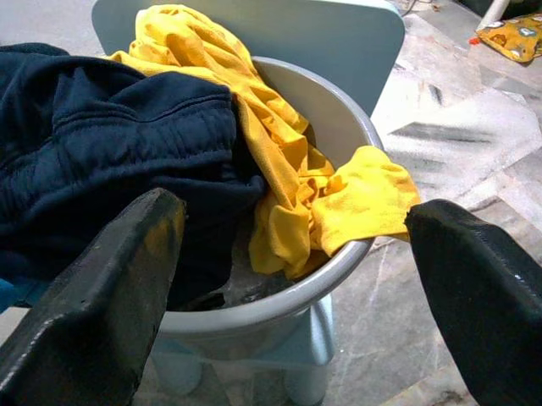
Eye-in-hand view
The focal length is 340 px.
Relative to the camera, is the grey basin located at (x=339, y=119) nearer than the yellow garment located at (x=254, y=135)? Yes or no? no
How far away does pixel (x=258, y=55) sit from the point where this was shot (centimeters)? ~41.7 centimeters
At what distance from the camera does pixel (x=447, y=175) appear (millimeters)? ~1058 millimeters
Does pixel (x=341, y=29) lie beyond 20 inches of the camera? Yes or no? no
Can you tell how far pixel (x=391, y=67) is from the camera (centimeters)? ~42.5 centimeters
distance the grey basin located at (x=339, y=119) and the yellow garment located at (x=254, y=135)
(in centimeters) ~13.1 centimeters
